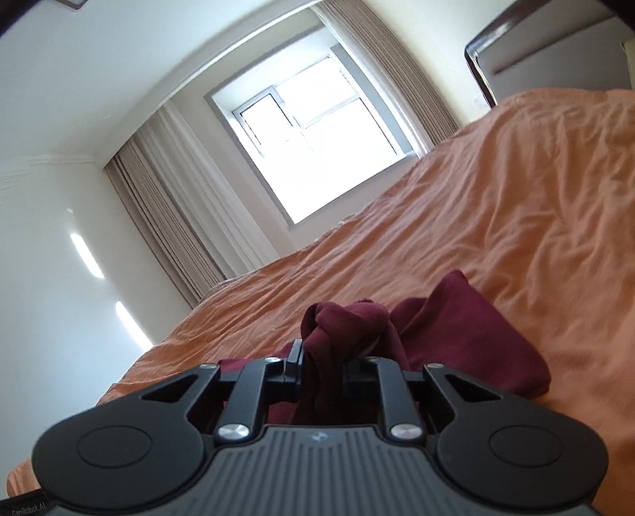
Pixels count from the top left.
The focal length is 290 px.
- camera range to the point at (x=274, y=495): 0.04 m.
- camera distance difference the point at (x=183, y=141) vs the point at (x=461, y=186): 2.09 m.
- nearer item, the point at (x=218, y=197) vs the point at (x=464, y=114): The point at (x=464, y=114).
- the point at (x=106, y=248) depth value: 2.18 m.
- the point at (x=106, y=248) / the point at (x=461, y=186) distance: 2.81 m.
